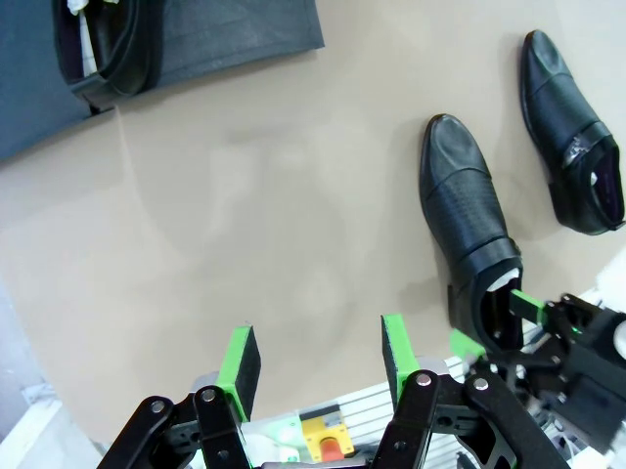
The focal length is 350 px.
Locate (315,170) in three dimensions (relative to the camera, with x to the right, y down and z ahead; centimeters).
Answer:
(0.1, -7.3, 36.6)

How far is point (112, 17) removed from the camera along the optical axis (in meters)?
0.212

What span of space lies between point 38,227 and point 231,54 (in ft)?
0.994

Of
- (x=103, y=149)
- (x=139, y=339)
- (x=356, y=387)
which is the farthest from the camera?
(x=356, y=387)

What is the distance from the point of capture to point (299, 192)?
369 millimetres

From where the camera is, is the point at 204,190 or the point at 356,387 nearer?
the point at 204,190

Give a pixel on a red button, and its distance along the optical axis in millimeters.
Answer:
(323, 445), 517 millimeters

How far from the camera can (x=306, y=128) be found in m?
0.357

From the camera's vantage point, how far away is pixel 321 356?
40.9 centimetres

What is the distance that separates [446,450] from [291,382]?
0.499m

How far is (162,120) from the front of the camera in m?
0.336

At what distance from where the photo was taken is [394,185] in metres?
0.380

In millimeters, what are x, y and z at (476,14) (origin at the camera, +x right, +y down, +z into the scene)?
(203, -284, 350)

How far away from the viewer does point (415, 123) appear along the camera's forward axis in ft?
1.210

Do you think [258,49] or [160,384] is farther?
[160,384]

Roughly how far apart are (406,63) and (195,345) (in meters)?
0.403

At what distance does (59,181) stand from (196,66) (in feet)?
0.704

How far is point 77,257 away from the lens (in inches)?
13.77
